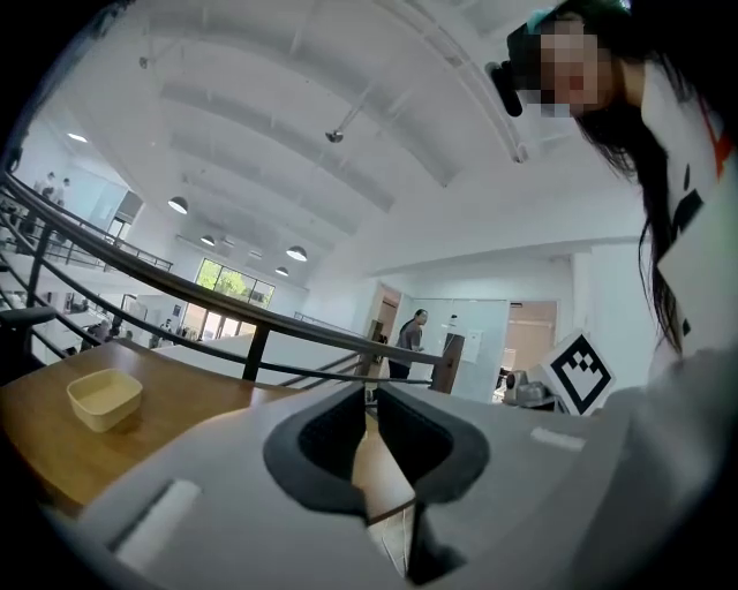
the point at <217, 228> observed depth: 4.16 m.
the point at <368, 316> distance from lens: 3.72 m.
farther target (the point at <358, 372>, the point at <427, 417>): The point at <358, 372>.
